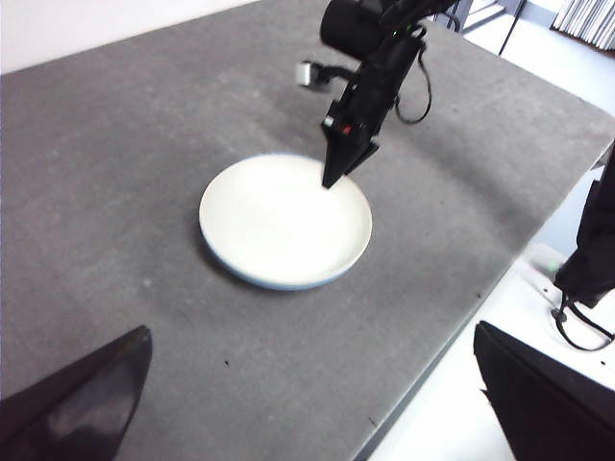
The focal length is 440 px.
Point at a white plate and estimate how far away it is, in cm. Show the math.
Pixel: (284, 232)
Endpoints: (201, 201), (367, 242)
Apparent size = sqrt((367 - 201)^2 + (242 - 201)^2) = 171 px
True size: about 21.7 cm
Depth = focal length * true size / apparent size = 440 * 21.7 / 171 = 55.8 cm
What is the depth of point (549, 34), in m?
2.962
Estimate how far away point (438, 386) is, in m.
0.473
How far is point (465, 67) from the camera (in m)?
0.941
